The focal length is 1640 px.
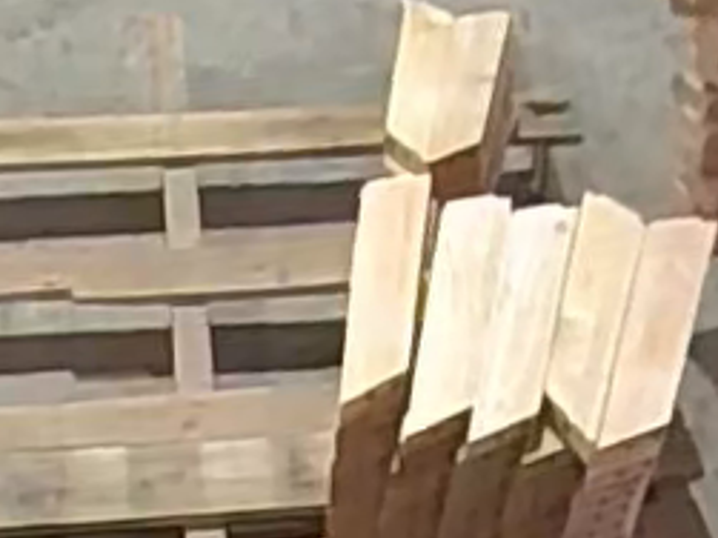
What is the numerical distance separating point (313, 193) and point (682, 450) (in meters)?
0.581

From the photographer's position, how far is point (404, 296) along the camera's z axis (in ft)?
5.063

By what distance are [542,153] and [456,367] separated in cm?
67.4

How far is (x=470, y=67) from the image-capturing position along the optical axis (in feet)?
6.054

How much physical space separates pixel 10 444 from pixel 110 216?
0.447m

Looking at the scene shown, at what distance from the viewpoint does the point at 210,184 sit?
78.13 inches

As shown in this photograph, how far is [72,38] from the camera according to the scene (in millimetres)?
2203

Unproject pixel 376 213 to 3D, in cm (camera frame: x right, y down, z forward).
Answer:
(1.7, -5.3, 158.2)

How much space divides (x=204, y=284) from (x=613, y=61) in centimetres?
65.8

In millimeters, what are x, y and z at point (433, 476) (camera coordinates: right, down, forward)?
(65, 180, 1413)

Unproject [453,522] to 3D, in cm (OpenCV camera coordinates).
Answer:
(8.5, 22.7, 145.5)

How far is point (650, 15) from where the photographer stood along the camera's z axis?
2.155 m

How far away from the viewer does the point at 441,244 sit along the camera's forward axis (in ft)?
4.982

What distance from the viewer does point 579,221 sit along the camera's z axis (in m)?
1.483

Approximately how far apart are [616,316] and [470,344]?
13.9 centimetres

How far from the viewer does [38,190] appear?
78.13 inches

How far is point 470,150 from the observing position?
1.803 metres

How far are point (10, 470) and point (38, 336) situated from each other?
0.890ft
